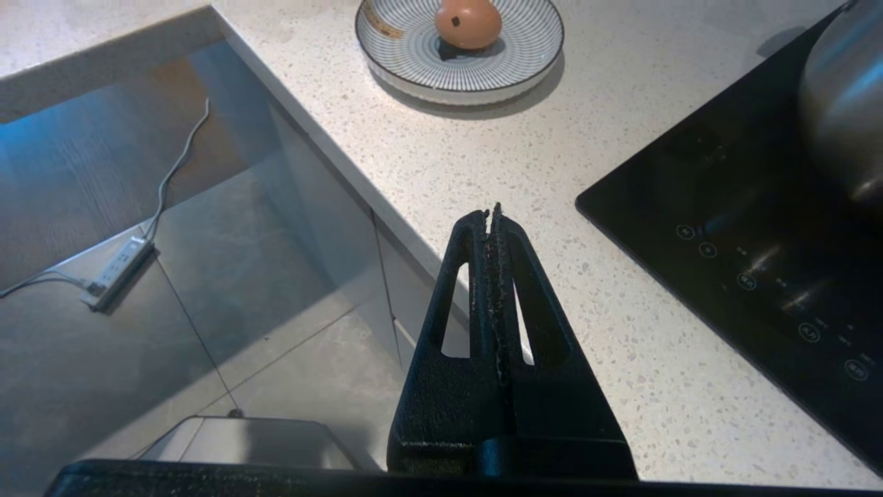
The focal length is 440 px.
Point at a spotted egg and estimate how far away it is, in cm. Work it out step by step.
Pixel: (467, 23)
Opposite edges: (435, 25), (501, 25)
Apparent span = 501 − 435 = 66 px
Actual span ≈ 5.6 cm
Depth = focal length × actual span ÷ apparent span = 440 × 5.6 ÷ 66 = 37.3 cm
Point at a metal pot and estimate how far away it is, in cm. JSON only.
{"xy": [841, 103], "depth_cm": 32.0}
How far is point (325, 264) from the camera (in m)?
1.133
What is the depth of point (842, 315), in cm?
28.4
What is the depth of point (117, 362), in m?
1.069
